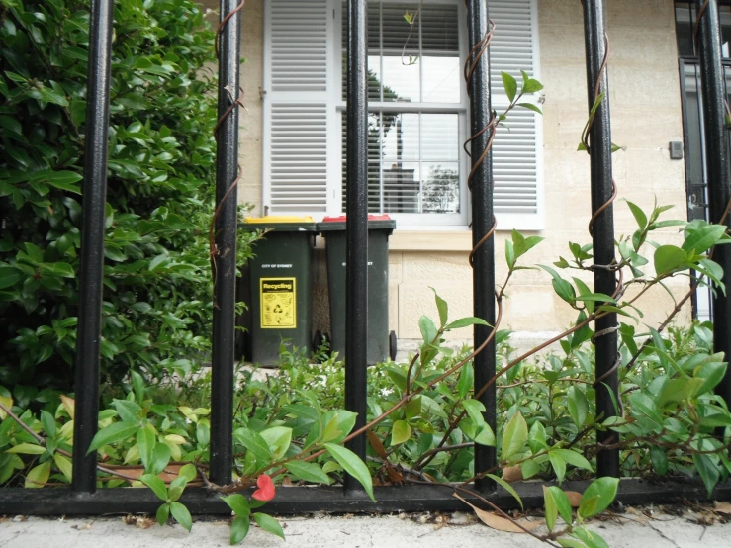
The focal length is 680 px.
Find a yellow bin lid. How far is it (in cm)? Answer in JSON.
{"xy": [278, 219], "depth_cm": 484.1}
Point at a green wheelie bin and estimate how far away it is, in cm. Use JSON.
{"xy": [375, 284], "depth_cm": 482.1}
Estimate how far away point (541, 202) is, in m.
5.731
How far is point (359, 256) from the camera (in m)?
1.951
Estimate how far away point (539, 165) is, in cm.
575.4
